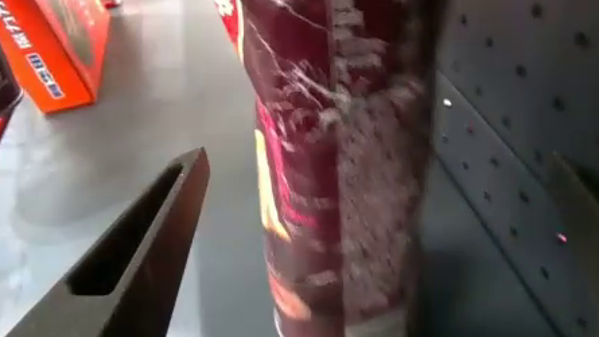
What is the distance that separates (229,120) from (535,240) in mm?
238

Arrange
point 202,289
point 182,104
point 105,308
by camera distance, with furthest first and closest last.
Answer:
point 182,104, point 202,289, point 105,308

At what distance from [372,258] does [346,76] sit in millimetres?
60

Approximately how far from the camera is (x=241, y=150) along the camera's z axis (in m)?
0.323

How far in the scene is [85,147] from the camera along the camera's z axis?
1.117 feet

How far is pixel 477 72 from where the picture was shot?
192 mm

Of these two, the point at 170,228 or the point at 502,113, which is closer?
the point at 170,228

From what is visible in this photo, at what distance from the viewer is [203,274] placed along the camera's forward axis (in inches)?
9.81

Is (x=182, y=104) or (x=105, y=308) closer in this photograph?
(x=105, y=308)

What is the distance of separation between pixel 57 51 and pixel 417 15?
32.3 centimetres

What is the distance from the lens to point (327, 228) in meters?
0.118

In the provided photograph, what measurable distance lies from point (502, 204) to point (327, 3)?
6.48 inches

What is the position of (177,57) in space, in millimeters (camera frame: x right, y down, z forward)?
(-114, -104, 430)

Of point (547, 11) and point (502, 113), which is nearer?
point (547, 11)

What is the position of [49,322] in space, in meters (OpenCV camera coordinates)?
(-0.039, 0.025, 0.074)

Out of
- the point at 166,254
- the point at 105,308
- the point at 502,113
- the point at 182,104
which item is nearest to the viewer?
the point at 105,308

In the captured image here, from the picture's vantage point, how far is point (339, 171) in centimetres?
10.6

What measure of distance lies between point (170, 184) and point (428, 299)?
0.513ft

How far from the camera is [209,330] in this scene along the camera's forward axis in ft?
0.736

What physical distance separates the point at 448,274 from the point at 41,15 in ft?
1.026

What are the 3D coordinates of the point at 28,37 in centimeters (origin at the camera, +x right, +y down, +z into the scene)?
(-18.5, -9.0, 32.5)

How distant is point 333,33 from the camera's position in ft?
0.273

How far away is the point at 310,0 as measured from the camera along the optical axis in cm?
7.9
